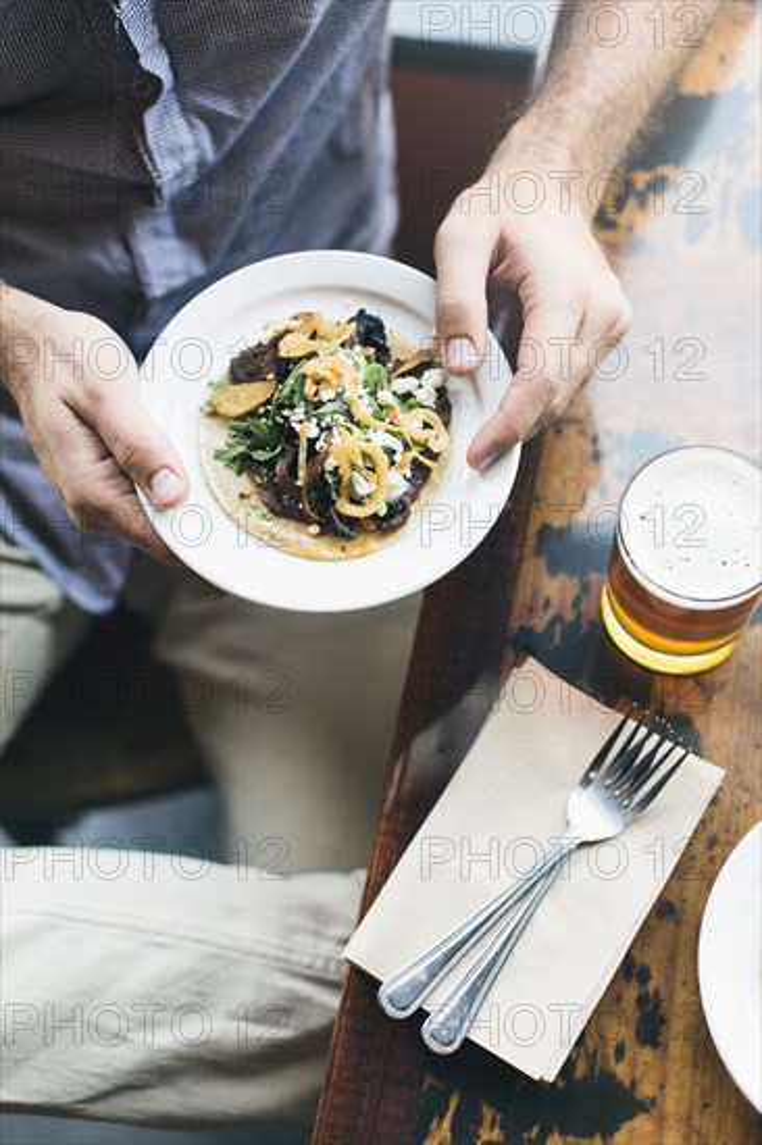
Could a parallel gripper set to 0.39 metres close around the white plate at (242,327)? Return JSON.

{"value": true}

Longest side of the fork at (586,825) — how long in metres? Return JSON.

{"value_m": 0.175}

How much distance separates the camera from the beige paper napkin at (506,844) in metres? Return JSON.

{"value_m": 0.825}

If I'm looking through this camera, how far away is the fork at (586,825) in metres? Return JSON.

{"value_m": 0.824}

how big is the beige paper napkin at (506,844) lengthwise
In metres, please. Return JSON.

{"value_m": 0.162}

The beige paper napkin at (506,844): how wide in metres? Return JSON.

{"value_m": 0.108}

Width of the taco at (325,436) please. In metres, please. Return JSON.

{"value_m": 0.117}

